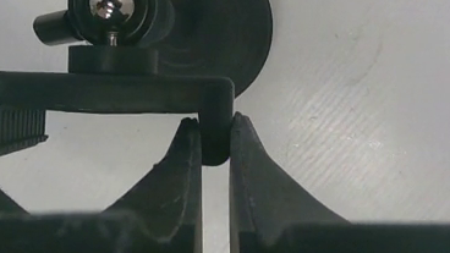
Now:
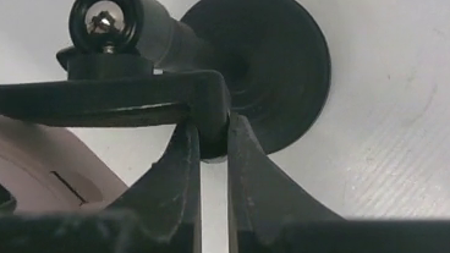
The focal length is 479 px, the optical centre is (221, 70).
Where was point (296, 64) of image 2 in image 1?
[244, 21]
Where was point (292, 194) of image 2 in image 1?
on the gripper
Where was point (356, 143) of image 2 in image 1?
[301, 102]
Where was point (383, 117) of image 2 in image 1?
[328, 76]
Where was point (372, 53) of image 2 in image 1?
[320, 10]
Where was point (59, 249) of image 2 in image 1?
on the gripper
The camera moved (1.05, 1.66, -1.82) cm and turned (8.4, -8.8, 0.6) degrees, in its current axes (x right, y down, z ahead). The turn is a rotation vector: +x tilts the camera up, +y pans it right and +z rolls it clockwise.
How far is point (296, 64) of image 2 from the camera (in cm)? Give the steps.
Match in image 1: (244, 21)
Lens distortion: small
Without the rotation = (244, 21) rotated by (-8.4, 8.8, -0.6) degrees = (319, 91)
Parallax in y = 91 − 64 = 27 px
Pixels from centre = 91 − 70 = 21 px
Depth = (focal length × move down − pixels from centre × move ahead) / parallax = (479 × 1.66 − 21 × (-1.82)) / 27 = (795.14 − (-38.22)) / 27 = 833.36 / 27 = 30.9 cm
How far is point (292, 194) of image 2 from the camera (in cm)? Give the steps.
Match in image 1: it moves with the camera, so can't triangulate
Estimated depth ≈ 8.6 cm
